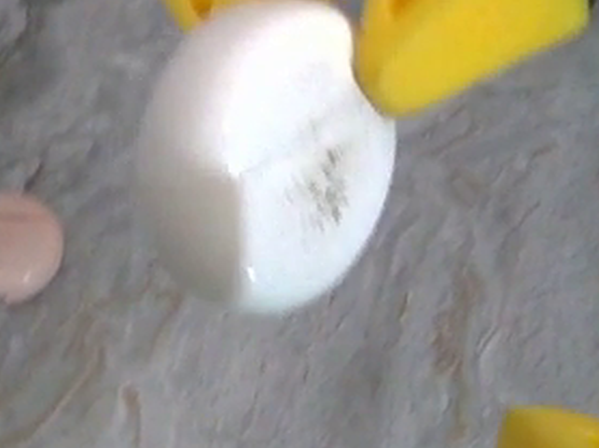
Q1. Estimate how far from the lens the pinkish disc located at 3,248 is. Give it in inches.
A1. About 12.8 inches.

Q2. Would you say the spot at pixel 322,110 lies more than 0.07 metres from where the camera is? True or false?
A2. true

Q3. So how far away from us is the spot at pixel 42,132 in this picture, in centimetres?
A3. About 39.2 centimetres from the camera.

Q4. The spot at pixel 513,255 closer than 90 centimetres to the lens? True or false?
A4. true

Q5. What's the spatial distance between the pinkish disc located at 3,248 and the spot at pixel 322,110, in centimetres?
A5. That's roughly 23.9 centimetres.

